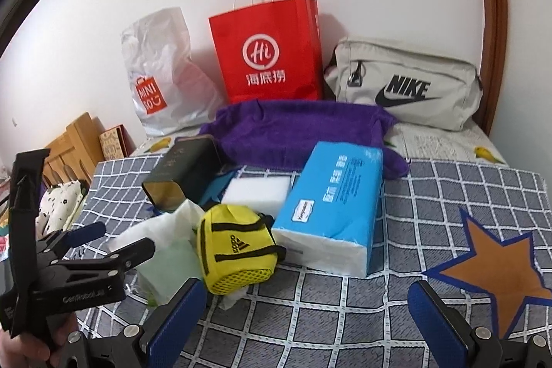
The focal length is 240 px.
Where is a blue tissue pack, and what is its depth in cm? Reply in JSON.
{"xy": [324, 224], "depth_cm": 20.5}
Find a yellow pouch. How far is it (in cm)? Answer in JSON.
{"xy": [239, 252], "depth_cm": 21.5}
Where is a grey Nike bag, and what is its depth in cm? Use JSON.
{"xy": [429, 90], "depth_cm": 39.3}
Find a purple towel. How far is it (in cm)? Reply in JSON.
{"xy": [273, 133], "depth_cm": 44.1}
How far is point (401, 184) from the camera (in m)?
0.312
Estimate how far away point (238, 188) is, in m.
0.289
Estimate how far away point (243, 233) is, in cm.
23.7
